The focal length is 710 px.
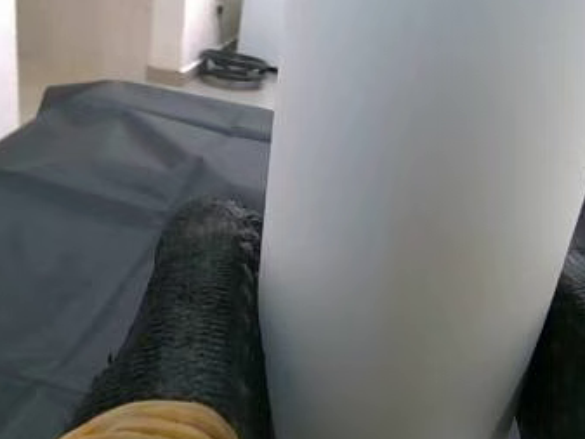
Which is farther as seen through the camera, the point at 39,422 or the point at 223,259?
the point at 39,422

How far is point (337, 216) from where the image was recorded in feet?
0.208

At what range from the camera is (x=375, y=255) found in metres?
0.063

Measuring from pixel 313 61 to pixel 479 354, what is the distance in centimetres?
3.2

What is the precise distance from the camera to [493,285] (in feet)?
0.213

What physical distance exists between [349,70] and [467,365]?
31 mm

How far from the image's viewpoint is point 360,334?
0.067 meters

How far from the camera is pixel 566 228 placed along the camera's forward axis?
67 millimetres

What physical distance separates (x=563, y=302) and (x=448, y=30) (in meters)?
0.034

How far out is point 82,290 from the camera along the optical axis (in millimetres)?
382

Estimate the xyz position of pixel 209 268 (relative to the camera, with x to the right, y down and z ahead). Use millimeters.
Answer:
(-9, 5, 77)

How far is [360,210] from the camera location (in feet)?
0.204

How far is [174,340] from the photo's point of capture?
6.6cm

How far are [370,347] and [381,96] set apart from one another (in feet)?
0.078

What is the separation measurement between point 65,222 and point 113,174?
89 mm

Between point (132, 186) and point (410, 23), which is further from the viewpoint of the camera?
point (132, 186)

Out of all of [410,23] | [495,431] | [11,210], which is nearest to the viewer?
[410,23]

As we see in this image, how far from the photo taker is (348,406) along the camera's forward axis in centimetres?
7.1

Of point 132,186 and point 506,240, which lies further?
point 132,186

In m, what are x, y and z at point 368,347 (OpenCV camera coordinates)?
(0.007, 0.012, 0.067)

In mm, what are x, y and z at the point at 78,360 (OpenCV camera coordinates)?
(-98, 65, 332)

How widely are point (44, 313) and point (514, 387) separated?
1.053ft

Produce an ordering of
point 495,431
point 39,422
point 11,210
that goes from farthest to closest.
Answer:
point 11,210 > point 39,422 > point 495,431
